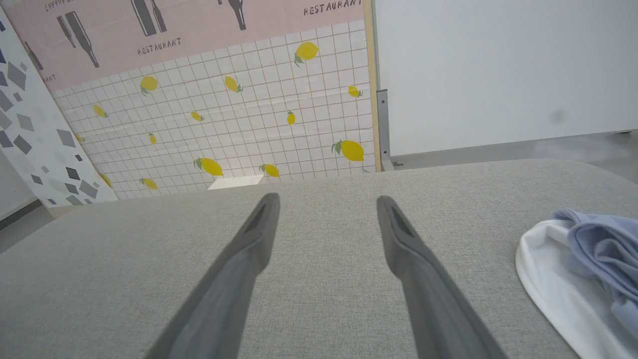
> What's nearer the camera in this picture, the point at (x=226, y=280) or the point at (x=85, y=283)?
The point at (x=226, y=280).
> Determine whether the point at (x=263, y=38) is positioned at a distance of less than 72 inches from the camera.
Yes.
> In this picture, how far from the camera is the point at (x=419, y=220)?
11.5 inches.
